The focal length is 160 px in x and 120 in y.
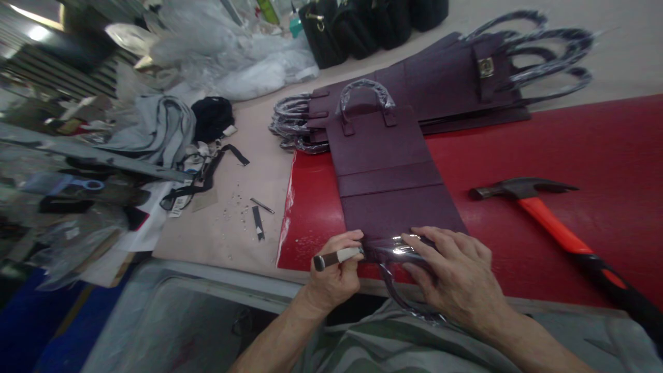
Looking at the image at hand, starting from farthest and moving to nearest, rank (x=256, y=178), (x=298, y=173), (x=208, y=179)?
1. (x=208, y=179)
2. (x=256, y=178)
3. (x=298, y=173)

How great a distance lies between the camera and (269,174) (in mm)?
473

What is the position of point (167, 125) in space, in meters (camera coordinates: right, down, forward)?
(-0.486, -0.253, 0.511)

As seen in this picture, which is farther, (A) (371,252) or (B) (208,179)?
(B) (208,179)

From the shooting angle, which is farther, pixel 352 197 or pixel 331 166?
pixel 331 166

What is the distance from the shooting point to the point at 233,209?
458 millimetres

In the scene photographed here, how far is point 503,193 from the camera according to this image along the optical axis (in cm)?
24.4

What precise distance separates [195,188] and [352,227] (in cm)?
54.7

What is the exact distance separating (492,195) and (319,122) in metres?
0.36

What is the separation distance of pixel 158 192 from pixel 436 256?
0.77m

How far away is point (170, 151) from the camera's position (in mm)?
529

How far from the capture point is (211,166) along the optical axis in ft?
1.85

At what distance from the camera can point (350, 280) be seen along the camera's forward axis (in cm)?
22.5

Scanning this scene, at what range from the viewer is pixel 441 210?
0.28 metres

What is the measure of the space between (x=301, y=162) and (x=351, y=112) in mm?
194

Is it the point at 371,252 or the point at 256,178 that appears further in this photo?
the point at 256,178

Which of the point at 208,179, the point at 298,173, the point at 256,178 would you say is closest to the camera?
the point at 298,173

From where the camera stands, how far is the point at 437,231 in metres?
0.24

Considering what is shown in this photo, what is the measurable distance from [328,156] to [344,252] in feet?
0.92

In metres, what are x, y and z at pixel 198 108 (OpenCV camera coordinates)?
(-0.467, -0.390, 0.610)

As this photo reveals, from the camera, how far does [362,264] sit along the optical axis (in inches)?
10.93

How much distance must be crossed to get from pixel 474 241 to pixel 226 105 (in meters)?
0.88

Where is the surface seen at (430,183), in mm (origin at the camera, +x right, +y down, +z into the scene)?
(192, -9, 296)
